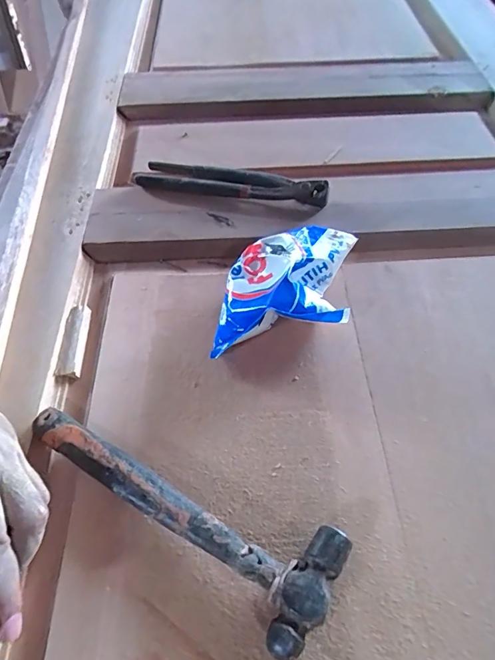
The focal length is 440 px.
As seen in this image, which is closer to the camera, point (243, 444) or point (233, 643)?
point (233, 643)

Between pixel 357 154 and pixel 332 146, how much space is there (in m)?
0.037

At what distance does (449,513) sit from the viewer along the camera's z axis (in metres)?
0.311

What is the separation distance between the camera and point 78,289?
0.442 metres

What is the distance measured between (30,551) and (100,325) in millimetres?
206

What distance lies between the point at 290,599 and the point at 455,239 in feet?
1.274

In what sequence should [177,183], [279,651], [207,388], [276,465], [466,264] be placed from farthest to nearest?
1. [177,183]
2. [466,264]
3. [207,388]
4. [276,465]
5. [279,651]

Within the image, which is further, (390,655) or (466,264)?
(466,264)

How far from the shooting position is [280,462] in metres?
0.337

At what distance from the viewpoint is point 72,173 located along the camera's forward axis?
1.795 ft

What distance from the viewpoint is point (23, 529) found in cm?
26.9

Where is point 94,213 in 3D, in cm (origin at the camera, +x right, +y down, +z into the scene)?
(-17.6, -13.4, 50.7)

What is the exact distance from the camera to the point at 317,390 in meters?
0.370

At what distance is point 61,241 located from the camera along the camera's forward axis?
46.7 cm

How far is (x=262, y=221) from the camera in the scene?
1.575 feet

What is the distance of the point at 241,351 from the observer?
0.397m

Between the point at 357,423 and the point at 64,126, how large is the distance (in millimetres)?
551

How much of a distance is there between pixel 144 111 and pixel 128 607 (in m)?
0.611

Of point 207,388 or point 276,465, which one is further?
point 207,388

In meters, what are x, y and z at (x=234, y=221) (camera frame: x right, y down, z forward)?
(-0.014, -0.119, 0.483)

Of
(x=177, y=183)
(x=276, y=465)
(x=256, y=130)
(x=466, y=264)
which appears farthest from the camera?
(x=256, y=130)

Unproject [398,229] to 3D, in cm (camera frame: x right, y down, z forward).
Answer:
(16.3, -10.8, 47.6)

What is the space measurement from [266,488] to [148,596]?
104 millimetres
